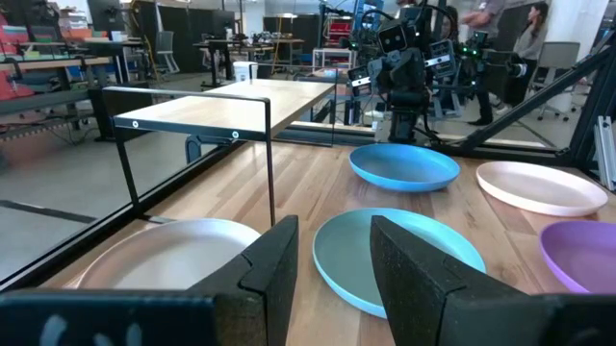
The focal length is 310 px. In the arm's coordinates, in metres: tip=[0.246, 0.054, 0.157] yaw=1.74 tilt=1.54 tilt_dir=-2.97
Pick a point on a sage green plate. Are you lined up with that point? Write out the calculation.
Sage green plate: at (348, 252)
Spot straight below the gripper: below the image
Offset right in the image ~ 0.035 m
Offset up in the image ~ 0.217 m
Image right, in the arm's axes = (cos(yaw), sin(yaw)) = (cos(1.74), sin(1.74)) = (-0.168, 0.986)
Image up, in the arm's axes = (-sin(yaw), cos(yaw)) = (-0.986, -0.168)
Move = offset right * image right + offset up * image up = 0.035 * (-0.168, 0.986) + 0.217 * (-0.986, -0.168) = (-0.220, -0.002) m
Target = tip + move = (0.246, 0.054) + (-0.220, -0.002) = (0.026, 0.052) m
Length of the move = sqrt((-0.220)**2 + (-0.002)**2) = 0.220 m
Lined up (within 0.02 m)? 0.220 >= 0.02, so no
